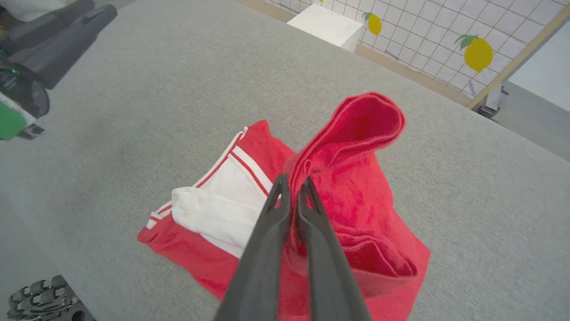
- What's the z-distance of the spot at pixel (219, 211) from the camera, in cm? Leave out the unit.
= 21.0
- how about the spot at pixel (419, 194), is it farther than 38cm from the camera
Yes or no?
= no
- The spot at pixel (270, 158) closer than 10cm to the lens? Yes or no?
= no
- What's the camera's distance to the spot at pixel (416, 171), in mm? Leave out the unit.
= 264
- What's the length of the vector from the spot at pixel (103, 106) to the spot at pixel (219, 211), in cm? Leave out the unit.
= 25.3
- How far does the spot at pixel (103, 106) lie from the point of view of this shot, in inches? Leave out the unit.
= 12.1
